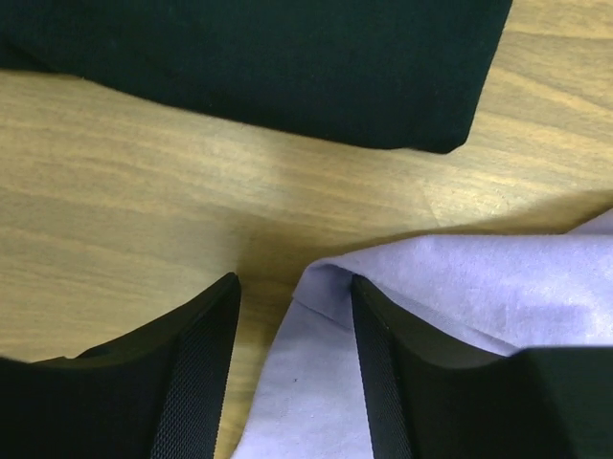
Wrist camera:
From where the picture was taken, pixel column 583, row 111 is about 5.6 in away.
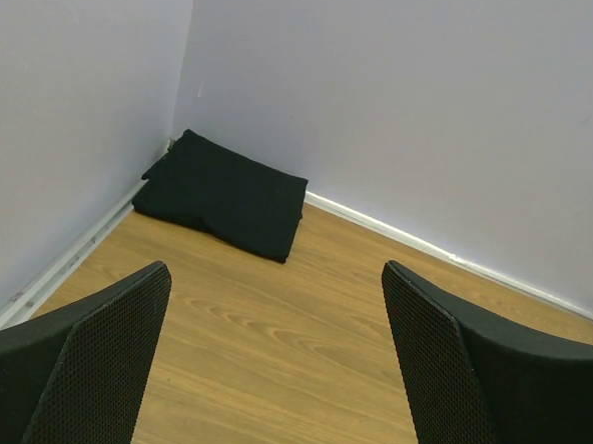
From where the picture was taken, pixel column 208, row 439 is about 15.0 in away.
